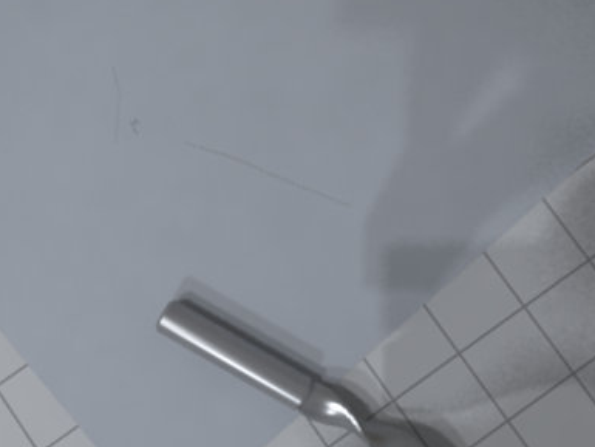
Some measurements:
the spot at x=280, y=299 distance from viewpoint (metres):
0.205
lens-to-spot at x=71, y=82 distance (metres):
0.207
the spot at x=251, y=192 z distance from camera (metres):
0.207
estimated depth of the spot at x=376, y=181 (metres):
0.208
